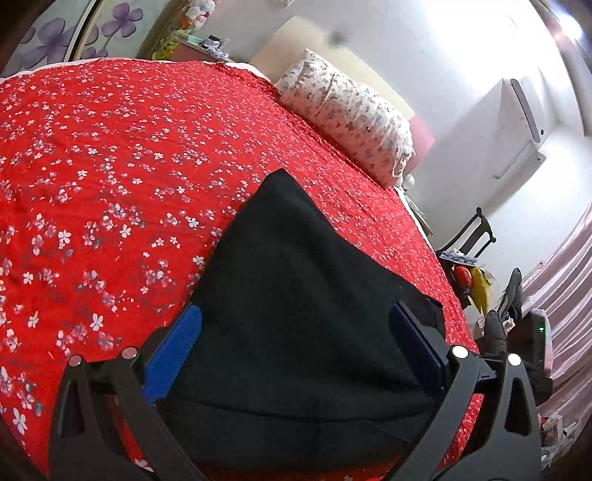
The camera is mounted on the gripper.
Operator: The flowered pillow at (351, 110) and the spot at pixel (419, 81): which of them is farther from the lens?
Robot: The spot at pixel (419, 81), it's more distant.
Operator: The spot at pixel (181, 217) and the spot at pixel (180, 280): which of them is farther from the lens?
Robot: The spot at pixel (181, 217), it's more distant.
Operator: The spot at pixel (393, 251) and the spot at pixel (219, 263): which of them is farther from the lens?
Robot: The spot at pixel (393, 251), it's more distant.
Operator: How far is the flowered pillow at (351, 110) located from the spot at pixel (419, 81), in cm?
Robot: I'd say 109.8 centimetres.
Operator: I need the actual distance from the spot at pixel (143, 293) to the spot at pixel (180, 280), not the on-screen one. (in cm)
Robot: It's about 3.0 centimetres.
Operator: Estimate the distance from the camera to the spot at pixel (115, 249). (in cm)
Robot: Looks like 11.4 centimetres.
Operator: Camera distance of the spot at pixel (143, 293), in cm?
Robot: It's about 11.2 centimetres away.
Operator: How far from the spot at pixel (181, 217) is the spot at pixel (219, 263), in cm?
Robot: 6.2 centimetres or so.
